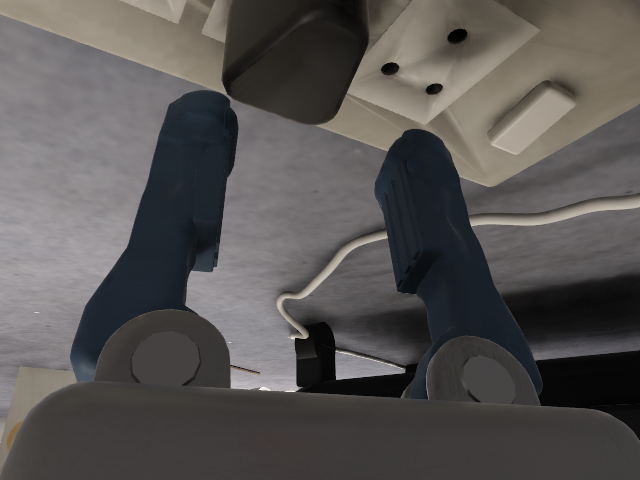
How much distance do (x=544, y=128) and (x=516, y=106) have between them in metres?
0.01

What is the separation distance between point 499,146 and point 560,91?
2.6cm

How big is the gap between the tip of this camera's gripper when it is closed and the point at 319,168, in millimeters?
146

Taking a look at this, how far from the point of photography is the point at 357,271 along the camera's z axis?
0.42 m

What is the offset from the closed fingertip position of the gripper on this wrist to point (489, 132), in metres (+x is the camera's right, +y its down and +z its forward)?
(0.065, -0.016, 0.050)

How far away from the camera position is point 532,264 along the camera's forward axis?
0.42 metres

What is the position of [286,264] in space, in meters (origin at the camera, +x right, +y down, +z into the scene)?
(-0.029, 0.022, 0.404)

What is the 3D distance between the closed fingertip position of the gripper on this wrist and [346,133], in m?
0.06

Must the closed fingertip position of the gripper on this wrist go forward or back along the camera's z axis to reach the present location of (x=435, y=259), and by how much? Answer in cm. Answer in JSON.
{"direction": "back", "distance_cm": 2.4}

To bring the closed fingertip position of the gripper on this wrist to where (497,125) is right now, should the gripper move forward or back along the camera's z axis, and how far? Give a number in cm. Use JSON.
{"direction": "forward", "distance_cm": 4.8}

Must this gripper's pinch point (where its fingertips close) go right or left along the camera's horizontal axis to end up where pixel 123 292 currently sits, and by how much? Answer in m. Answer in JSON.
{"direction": "left", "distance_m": 0.028}

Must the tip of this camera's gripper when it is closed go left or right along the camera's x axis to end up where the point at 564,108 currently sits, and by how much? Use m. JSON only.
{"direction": "right", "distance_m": 0.087}

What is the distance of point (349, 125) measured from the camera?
0.17m

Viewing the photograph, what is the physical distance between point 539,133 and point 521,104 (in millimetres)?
15

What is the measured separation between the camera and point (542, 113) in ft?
0.52

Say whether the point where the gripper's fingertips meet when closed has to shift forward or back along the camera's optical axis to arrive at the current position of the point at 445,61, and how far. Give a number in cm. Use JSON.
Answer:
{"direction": "forward", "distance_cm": 2.5}

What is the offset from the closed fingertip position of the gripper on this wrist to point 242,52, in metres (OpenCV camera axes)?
(-0.016, -0.021, -0.012)

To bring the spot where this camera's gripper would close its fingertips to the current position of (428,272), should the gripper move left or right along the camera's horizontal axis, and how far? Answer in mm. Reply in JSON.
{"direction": "right", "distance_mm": 26}

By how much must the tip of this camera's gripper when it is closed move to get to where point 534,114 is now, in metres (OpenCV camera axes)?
(0.077, -0.020, 0.039)

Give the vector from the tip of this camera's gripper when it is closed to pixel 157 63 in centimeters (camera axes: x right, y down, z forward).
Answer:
(-4.9, -3.2, 2.4)
